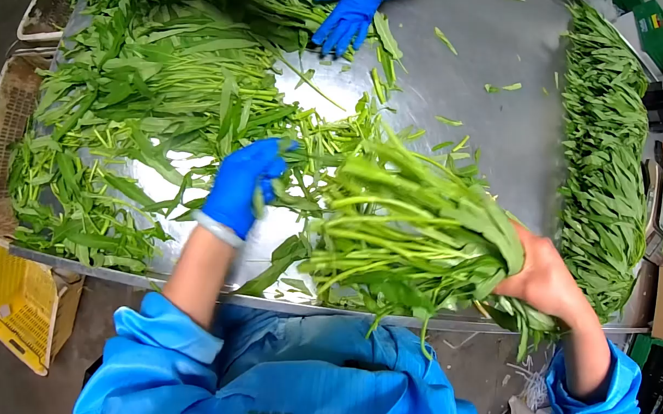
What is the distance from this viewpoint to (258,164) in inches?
14.89

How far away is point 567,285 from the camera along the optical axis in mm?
281

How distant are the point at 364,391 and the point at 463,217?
7.29 inches

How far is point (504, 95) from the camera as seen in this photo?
682 millimetres

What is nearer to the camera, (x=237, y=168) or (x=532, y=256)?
(x=532, y=256)

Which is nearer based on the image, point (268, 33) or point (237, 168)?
point (237, 168)

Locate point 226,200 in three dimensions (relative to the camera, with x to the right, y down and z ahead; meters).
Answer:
(-0.114, -0.009, 0.356)

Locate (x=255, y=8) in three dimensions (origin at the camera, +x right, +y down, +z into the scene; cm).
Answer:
(-12.7, -34.2, 48.7)

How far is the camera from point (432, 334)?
1.531m

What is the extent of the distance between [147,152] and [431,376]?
1.882 feet

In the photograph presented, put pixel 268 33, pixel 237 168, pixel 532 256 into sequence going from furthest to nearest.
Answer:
pixel 268 33 → pixel 237 168 → pixel 532 256

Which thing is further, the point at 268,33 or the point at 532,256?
the point at 268,33

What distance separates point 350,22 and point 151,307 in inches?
21.59

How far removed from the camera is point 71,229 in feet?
1.548

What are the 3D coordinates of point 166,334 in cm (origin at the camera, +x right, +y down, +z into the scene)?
(-17.1, 12.7, 29.6)

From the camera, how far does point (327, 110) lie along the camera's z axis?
597 mm

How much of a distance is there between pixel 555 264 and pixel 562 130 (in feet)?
2.164

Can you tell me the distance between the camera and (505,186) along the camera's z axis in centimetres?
68.7

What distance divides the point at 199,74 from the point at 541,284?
0.547m

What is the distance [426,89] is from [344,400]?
23.58 inches

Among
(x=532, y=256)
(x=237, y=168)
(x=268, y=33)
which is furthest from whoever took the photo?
(x=268, y=33)

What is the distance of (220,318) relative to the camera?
0.596 m

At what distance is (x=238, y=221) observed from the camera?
35.9 centimetres
